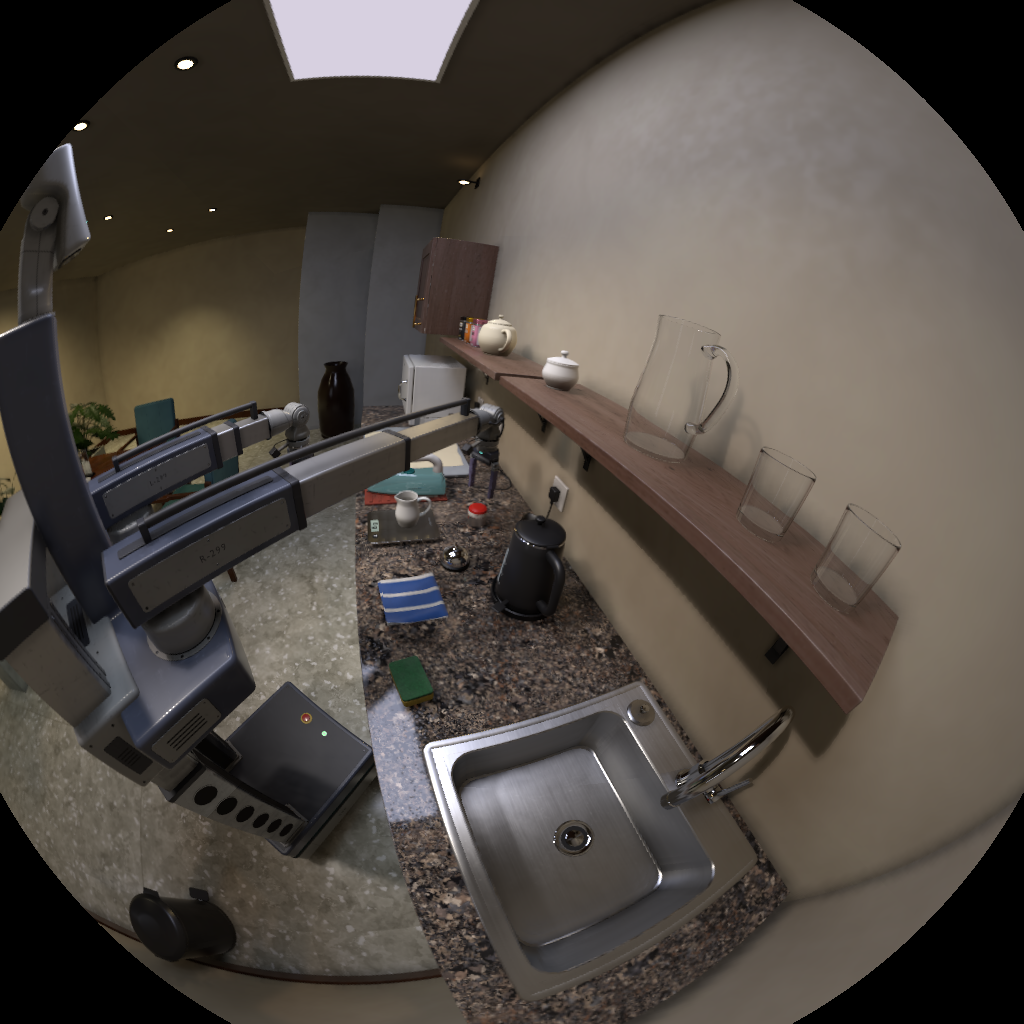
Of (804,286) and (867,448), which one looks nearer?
(867,448)

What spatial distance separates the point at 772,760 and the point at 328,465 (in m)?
0.936

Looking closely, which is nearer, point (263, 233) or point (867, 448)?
point (867, 448)

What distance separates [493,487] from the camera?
1049mm

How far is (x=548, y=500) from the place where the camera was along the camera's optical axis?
1.161m

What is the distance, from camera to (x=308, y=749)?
914mm

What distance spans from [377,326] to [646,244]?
3450 mm

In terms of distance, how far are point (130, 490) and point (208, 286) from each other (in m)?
5.086

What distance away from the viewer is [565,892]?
1.312 feet

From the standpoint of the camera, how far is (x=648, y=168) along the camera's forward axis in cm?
51.1

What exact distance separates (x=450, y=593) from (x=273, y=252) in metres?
5.105

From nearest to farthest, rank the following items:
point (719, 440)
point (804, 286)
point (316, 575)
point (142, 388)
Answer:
point (804, 286) < point (719, 440) < point (316, 575) < point (142, 388)

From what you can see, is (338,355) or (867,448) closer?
(867,448)

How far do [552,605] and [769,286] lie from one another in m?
0.754

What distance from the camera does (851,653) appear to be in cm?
19.4

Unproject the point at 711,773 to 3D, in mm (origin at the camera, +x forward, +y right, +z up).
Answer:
(272, 224, -293)

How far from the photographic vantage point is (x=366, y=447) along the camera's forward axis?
600mm

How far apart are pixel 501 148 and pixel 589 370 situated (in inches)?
70.75

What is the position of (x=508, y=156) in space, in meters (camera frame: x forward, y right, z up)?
(1.194, -0.019, 1.902)

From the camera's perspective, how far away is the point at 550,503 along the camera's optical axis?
1086 mm

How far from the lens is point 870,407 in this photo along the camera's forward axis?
275 millimetres

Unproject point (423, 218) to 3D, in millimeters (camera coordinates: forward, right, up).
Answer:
(2696, -925, 3067)

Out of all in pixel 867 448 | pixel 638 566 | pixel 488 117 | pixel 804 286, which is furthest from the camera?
pixel 488 117
